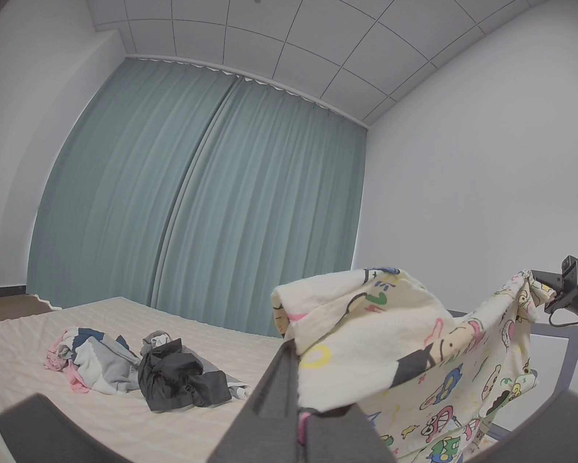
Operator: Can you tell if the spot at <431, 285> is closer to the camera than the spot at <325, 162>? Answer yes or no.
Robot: Yes
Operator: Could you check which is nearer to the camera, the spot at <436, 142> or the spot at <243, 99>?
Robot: The spot at <436, 142>
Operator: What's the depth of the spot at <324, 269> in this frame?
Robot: Around 1.78 metres
